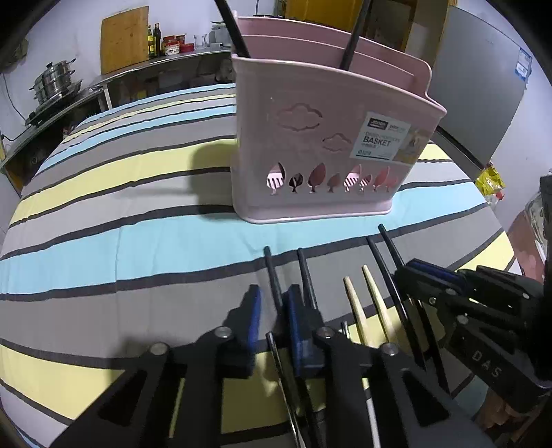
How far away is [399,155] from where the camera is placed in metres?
0.124

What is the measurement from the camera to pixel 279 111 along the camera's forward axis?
9.0 cm

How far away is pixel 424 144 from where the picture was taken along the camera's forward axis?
0.115m

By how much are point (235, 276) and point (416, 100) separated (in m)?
0.156

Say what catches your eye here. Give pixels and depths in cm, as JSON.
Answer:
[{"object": "black chopstick", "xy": [271, 272], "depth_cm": 13.1}]

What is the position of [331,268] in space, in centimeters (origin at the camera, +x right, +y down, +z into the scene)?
(3.9, 2.1, 13.7)

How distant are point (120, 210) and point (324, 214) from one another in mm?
169

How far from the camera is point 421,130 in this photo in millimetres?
104

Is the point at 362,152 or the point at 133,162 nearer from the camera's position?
the point at 362,152

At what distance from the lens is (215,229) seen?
0.144 meters

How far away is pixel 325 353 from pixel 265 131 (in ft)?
0.346

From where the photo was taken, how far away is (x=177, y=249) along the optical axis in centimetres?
13.2

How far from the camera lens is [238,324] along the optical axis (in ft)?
0.277

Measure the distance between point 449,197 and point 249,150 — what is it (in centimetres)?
25.7

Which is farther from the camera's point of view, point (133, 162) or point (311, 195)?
point (133, 162)

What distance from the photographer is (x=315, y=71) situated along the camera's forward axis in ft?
0.236

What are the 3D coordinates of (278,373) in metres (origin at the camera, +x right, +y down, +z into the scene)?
(0.003, 0.074, 0.098)

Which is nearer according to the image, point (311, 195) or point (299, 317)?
point (299, 317)
